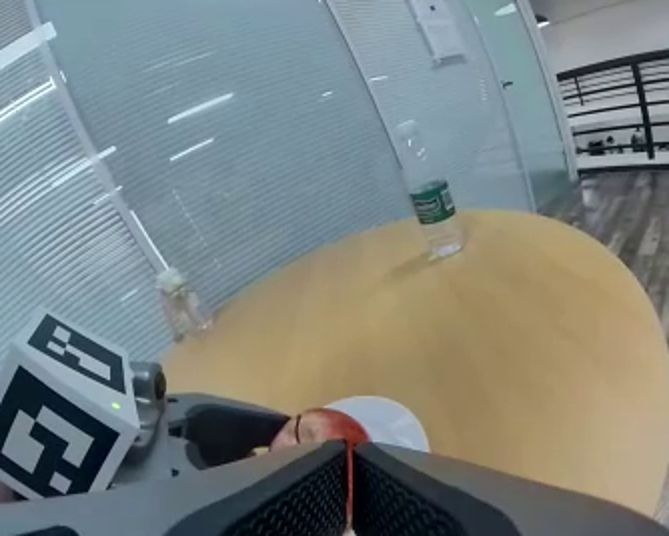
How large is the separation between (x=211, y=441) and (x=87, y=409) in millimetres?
124

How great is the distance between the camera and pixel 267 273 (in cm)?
110.1

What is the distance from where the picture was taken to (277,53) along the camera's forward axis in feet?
3.383

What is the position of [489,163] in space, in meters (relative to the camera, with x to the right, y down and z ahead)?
(0.943, -0.661, 1.685)

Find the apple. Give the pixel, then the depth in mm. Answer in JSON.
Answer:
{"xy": [333, 429], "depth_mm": 182}

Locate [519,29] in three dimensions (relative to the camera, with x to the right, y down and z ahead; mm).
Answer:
(1435, -1952, 1836)

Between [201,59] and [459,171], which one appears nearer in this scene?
[201,59]

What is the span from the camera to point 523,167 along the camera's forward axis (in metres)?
1.878

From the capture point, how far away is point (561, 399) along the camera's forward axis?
0.603 ft

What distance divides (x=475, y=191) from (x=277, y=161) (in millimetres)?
1168

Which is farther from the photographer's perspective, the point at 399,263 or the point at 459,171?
the point at 459,171

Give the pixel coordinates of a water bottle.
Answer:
(433, 217)

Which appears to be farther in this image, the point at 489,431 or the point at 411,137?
the point at 411,137

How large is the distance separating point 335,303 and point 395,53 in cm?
135.9

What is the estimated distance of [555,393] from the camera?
0.191 m

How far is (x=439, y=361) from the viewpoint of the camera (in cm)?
29.1

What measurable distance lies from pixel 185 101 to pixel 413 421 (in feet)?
3.686

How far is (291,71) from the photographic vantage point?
3.496ft

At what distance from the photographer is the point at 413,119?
4.495ft
